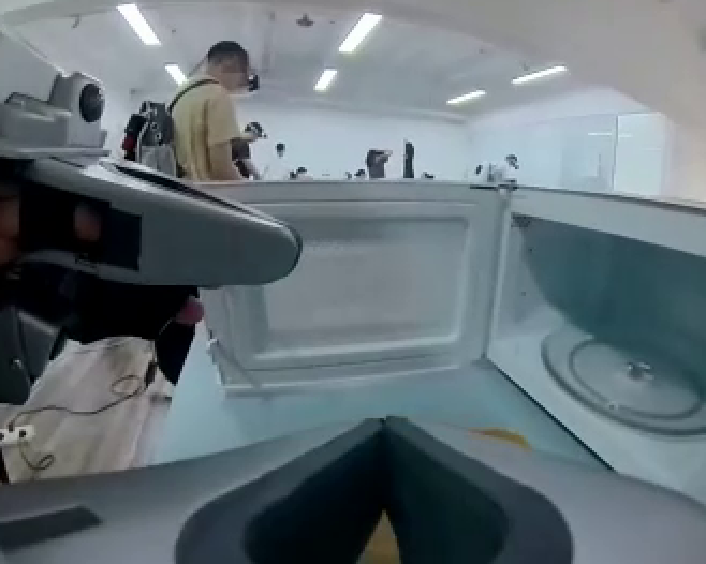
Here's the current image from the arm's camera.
Input: Does the camera see the spot at pixel (x=569, y=251) from a shorter distance than the spot at pixel (x=616, y=410)?
Output: no
Input: Does the camera see the spot at pixel (x=365, y=112) from a shorter distance than the spot at pixel (x=593, y=65)?
Output: no
Input: Does the camera see the spot at pixel (x=674, y=187) from a shorter distance than the spot at pixel (x=659, y=86)?
Output: no
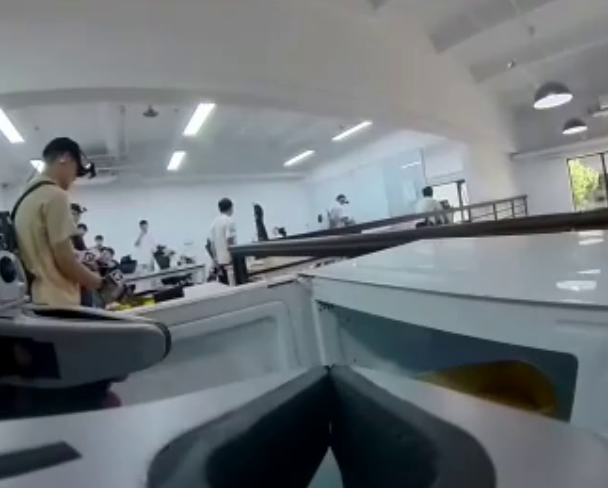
Input: Does the camera see the spot at pixel (x=112, y=372) from a shorter distance than the spot at pixel (x=191, y=147)?
Output: yes
Input: Does the camera see the spot at pixel (x=550, y=95) from a shorter distance than the spot at pixel (x=322, y=195)?
Output: yes
Input: Does the camera see the spot at pixel (x=264, y=16) from a shorter distance than the spot at pixel (x=422, y=100)?
Output: yes
